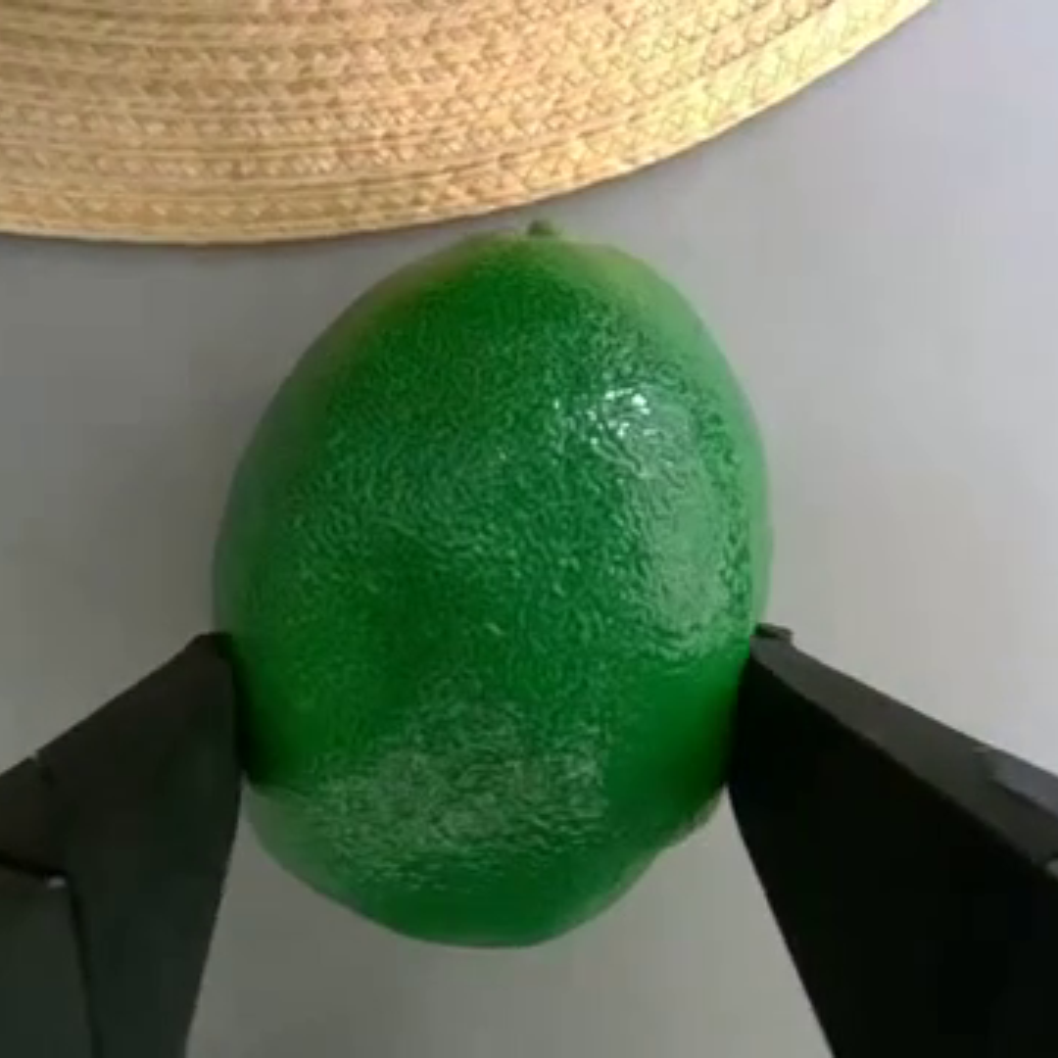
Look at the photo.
true width of the green lime at pixel [495, 592] (m): 0.055
